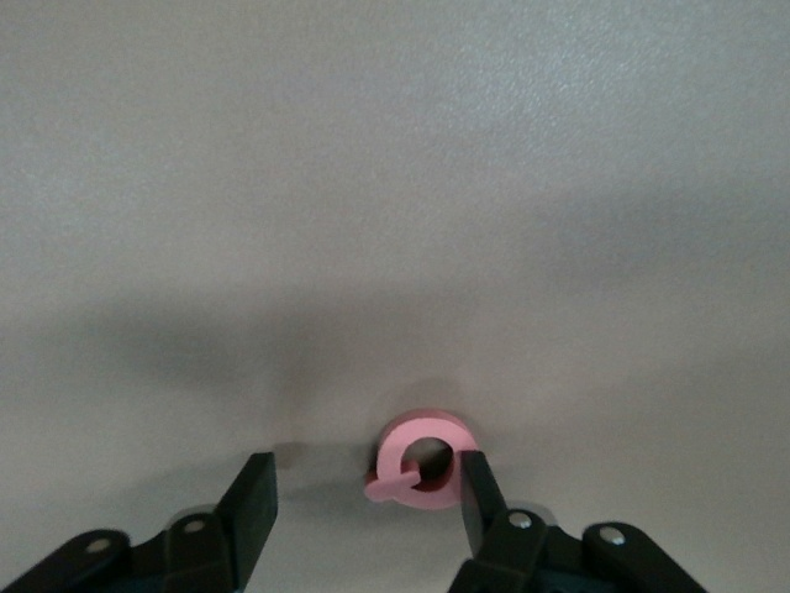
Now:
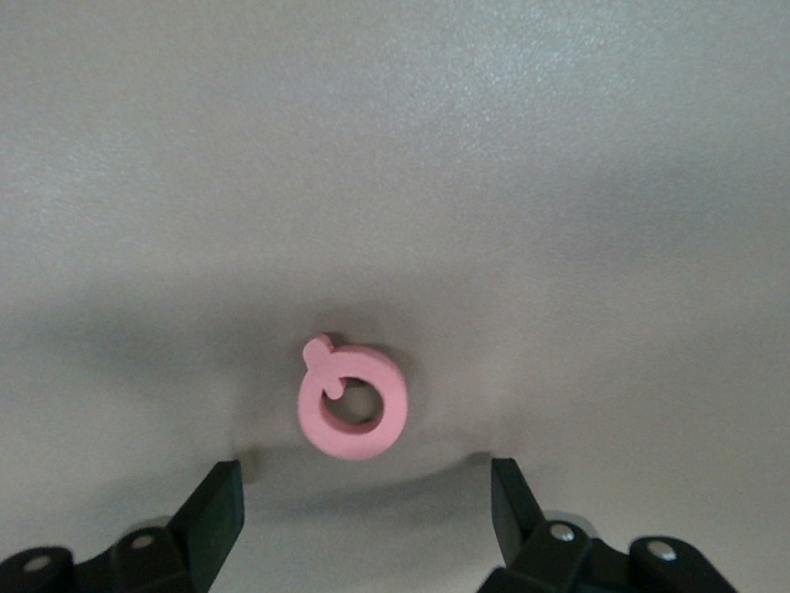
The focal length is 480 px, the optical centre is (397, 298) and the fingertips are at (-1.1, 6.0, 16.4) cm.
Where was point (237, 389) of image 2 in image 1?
[271, 389]
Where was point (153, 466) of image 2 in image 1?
[192, 459]
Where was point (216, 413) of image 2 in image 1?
[253, 407]
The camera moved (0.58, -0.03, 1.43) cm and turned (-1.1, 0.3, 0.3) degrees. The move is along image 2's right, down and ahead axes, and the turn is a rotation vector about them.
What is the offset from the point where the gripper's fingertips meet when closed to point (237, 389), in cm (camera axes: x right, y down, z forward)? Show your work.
Match in image 1: (271, 389)
Lens distortion: small
Without the rotation = (271, 389) rotated by (1.1, -0.3, -0.3) degrees = (269, 380)
Shift in x = 269 - 237 = 32 px
Pixels from centre = 269 - 397 = -128 px
Depth = (focal length · move right - pixels from centre · move ahead) / shift = (480 · 0.58 - (-128) · 1.43) / 32 = (278.4 - (-183.04)) / 32 = 461.44 / 32 = 14.4 cm
Right of the camera = (x - centre x) · depth / focal length = (237 - 397) · 14.4 / 480 = -4.8 cm
Down from the camera = (y - centre y) · depth / focal length = (389 - 298) · 14.4 / 480 = 2.7 cm
From the fingertips = (right, down, depth) - fingertips = (-4.8, 2.7, 14.4) - (-1.1, 6.0, 16.4) = (-3.7, -3.3, -2.0) cm
Would the fingertips close on that exact spot? no
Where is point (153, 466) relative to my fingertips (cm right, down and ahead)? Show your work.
Match in image 1: (192, 459)
Lens distortion: small
Without the rotation = (192, 459) rotated by (1.1, -0.3, -0.3) degrees = (191, 450)
Shift in x = 191 - 153 = 38 px
Pixels from centre = 191 - 397 = -206 px
Depth = (focal length · move right - pixels from centre · move ahead) / shift = (480 · 0.58 - (-206) · 1.43) / 38 = (278.4 - (-294.58)) / 38 = 572.98 / 38 = 15.1 cm
Right of the camera = (x - centre x) · depth / focal length = (153 - 397) · 15.1 / 480 = -7.7 cm
Down from the camera = (y - centre y) · depth / focal length = (466 - 298) · 15.1 / 480 = 5.3 cm
From the fingertips = (right, down, depth) - fingertips = (-7.7, 5.3, 15.1) - (-1.1, 6.0, 16.4) = (-6.6, -0.7, -1.3) cm
Would the fingertips close on that exact spot? no
